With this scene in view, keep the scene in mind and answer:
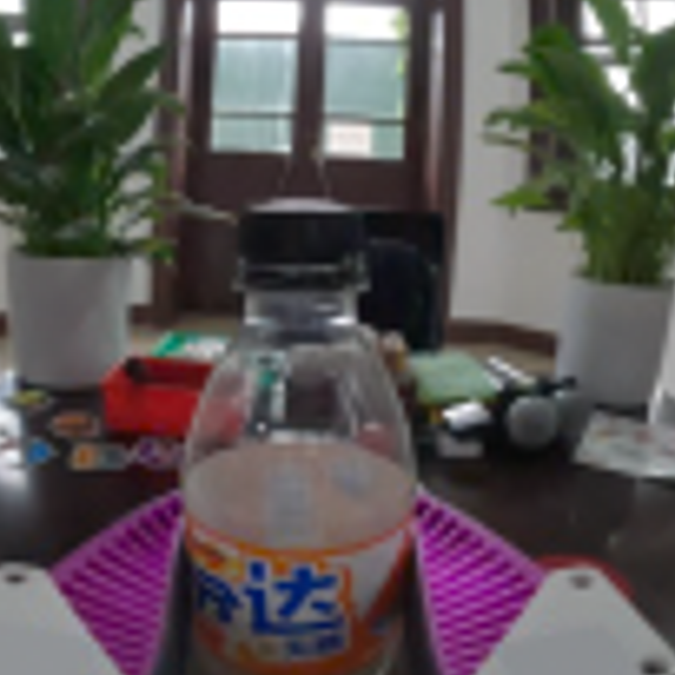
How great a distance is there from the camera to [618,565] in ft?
1.194

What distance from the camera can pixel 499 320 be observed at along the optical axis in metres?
3.690

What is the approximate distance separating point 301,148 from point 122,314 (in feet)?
10.770

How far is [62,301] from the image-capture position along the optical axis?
1.961ft

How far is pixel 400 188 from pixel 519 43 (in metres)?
1.264

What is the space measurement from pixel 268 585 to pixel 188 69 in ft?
12.786

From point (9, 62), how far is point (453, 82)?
10.663 feet

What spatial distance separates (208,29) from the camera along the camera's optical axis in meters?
3.437

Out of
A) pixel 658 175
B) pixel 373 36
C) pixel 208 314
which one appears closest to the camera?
pixel 658 175

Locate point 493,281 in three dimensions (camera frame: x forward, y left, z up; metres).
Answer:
(3.618, -1.003, 0.342)

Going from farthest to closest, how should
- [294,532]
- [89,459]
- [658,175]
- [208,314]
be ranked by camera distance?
[208,314] > [658,175] > [89,459] > [294,532]

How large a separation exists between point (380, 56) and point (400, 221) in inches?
112.05

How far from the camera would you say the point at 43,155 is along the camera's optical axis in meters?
0.552

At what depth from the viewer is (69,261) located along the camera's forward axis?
58.2 centimetres

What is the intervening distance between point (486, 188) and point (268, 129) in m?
1.498

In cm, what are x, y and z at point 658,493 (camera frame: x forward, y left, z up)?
(46.5, -30.0, -15.4)

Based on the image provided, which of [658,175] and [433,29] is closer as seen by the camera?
[658,175]

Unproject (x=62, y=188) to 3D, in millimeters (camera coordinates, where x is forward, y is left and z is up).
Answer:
(565, 299, 157)

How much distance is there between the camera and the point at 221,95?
142.17 inches

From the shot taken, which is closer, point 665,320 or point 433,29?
point 665,320

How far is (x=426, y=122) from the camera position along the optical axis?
3.577 m

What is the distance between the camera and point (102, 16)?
0.517 m

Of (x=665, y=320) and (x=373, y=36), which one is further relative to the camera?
(x=373, y=36)
